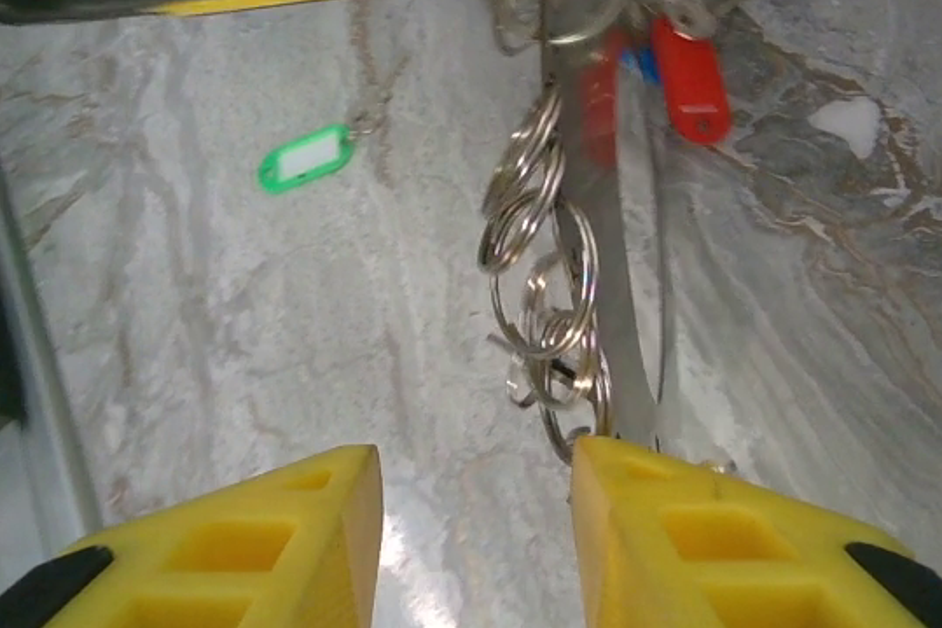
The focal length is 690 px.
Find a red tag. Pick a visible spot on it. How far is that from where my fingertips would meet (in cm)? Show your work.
Where the fingertips would meet: pixel (478, 474), depth ≈ 9.3 cm
Red tag: pixel (699, 111), depth ≈ 21.9 cm
Ahead = object depth - fingertip depth = 21.9 - 9.3 = 12.6 cm
Right of the fingertips ≈ 7.3 cm
Down from the fingertips ≈ -6.9 cm
Total distance = √(ahead² + right² + down²) = √(12.6² + 7.3² + (-6.9)²) = 16.1 cm
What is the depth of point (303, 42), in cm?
33.0
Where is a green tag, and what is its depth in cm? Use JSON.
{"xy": [303, 161], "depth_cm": 29.4}
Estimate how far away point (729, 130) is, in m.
0.227
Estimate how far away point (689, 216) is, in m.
0.220
